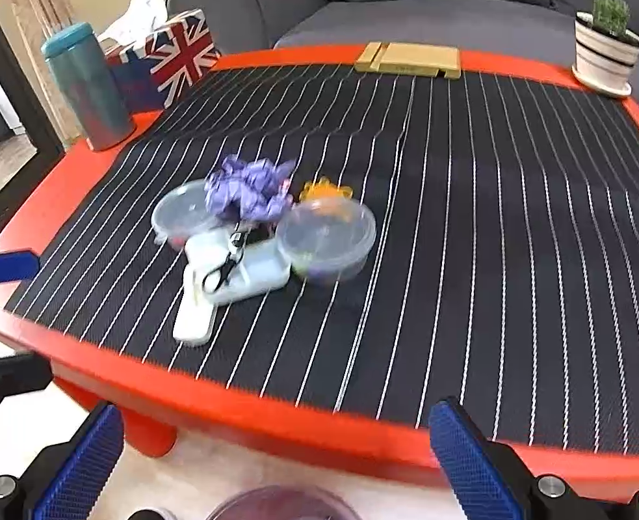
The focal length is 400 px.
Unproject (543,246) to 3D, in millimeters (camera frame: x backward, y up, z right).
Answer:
(-242, 12, 153)

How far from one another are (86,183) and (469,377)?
41.0 cm

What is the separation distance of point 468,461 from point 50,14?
5.211 feet

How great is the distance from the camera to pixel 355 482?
0.57 metres

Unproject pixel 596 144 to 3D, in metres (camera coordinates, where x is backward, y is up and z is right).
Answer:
(-0.315, 0.119, 0.276)

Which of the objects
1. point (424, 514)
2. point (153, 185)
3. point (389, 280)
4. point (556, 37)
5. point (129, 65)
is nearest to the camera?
point (389, 280)

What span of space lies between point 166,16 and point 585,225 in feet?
1.92

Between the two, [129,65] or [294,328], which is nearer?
[294,328]

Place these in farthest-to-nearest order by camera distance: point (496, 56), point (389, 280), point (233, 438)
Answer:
point (496, 56), point (389, 280), point (233, 438)

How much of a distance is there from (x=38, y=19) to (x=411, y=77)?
1339 mm

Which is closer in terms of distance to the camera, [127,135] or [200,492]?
[127,135]

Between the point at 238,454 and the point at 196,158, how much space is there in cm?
50.7

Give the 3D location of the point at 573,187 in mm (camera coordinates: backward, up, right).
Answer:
(-275, 62, 207)

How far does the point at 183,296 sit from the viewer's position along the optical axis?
243 mm

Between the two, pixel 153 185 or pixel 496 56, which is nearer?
pixel 153 185

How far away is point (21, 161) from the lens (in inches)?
63.18

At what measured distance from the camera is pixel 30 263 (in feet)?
0.62

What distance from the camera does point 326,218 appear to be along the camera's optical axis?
0.819ft

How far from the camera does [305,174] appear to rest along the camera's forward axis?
1.044 ft

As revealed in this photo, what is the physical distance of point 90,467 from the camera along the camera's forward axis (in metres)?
0.08

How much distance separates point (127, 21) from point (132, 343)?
47.0 centimetres

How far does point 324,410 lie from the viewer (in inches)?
7.46

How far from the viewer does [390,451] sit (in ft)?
0.56
